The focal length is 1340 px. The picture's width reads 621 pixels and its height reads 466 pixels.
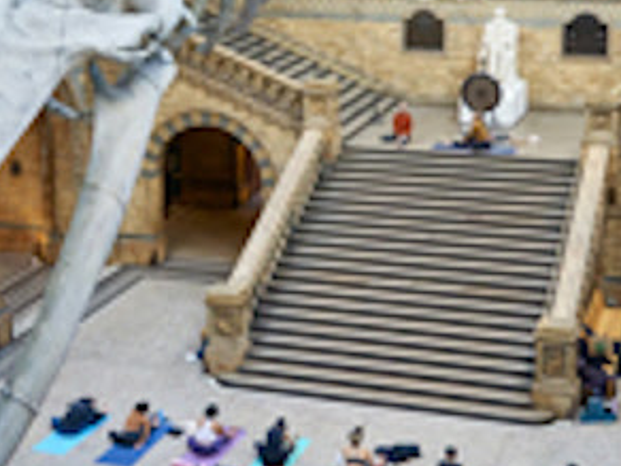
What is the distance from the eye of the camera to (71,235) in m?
7.11

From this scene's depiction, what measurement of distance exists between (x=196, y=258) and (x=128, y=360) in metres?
5.48

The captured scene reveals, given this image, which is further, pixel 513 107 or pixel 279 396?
pixel 513 107

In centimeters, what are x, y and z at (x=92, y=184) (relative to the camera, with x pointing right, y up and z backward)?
(-120, 27, -737)

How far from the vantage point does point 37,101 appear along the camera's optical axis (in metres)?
7.05

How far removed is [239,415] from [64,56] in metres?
11.5

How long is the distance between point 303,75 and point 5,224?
6.78m

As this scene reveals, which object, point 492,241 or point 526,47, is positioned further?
point 526,47

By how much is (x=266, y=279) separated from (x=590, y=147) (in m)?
5.86

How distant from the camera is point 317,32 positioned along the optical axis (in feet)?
94.7

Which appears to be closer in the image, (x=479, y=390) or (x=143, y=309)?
(x=479, y=390)

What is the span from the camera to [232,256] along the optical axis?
25.8 metres

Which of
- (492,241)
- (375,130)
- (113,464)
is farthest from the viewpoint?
(375,130)

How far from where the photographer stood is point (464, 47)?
2822cm

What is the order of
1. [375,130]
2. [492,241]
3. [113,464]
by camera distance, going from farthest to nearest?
1. [375,130]
2. [492,241]
3. [113,464]

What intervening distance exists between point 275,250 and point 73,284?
14.4 m

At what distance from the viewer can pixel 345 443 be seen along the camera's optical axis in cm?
1749

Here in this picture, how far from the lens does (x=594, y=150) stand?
72.8 feet

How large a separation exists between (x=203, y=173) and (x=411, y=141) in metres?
6.98

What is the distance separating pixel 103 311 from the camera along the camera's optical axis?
2250cm

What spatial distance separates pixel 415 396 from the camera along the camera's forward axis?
18.9 m

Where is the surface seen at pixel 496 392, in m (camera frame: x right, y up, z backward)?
(2.60, -2.22, -18.77)

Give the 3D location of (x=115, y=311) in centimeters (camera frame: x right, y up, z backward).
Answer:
(-326, -132, -2250)
